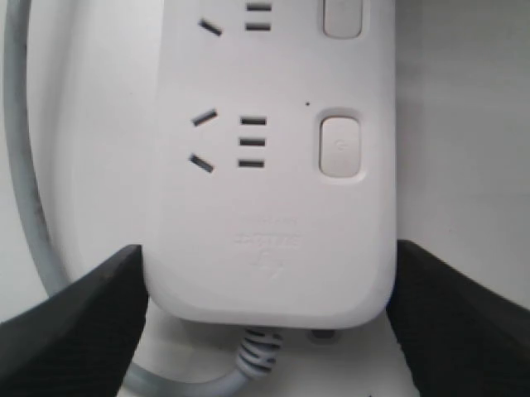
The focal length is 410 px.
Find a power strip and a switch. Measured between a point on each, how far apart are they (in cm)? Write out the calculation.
Power strip: at (271, 219), depth ≈ 11.0 cm
Switch: at (339, 131), depth ≈ 11.4 cm
Difference in the image plane ≈ 3.1 cm
Depth difference = 11.4 - 11.0 = 0.4 cm
Straight-line distance = √(difference in the image plane² + depth difference²) = √(3.1² + 0.4²) = 3.1 cm
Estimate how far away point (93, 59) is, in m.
0.150
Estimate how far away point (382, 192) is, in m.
0.111
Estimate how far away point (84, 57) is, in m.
0.150
